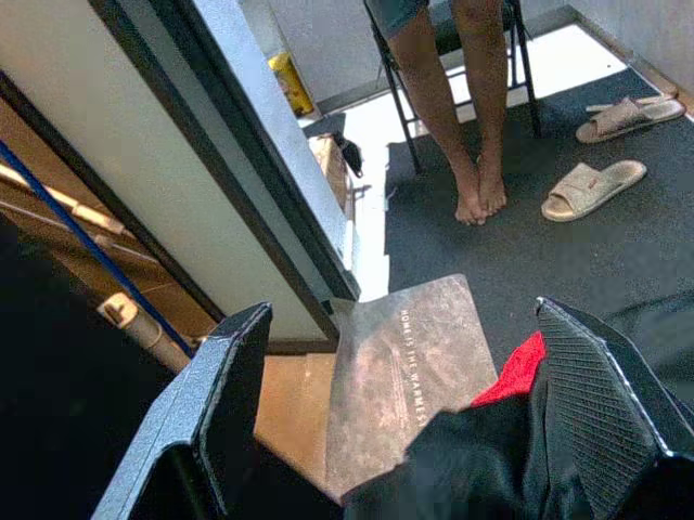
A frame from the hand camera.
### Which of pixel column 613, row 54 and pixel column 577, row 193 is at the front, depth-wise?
pixel column 577, row 193

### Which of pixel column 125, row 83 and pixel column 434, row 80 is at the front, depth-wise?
pixel column 125, row 83

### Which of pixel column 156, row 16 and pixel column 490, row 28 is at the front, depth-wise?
pixel column 156, row 16

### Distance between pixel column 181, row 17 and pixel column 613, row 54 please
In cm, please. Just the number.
150.0

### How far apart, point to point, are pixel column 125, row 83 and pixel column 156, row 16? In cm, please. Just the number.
14.3

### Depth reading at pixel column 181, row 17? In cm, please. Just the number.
73.9

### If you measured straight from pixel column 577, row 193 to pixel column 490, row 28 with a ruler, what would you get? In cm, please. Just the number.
45.0

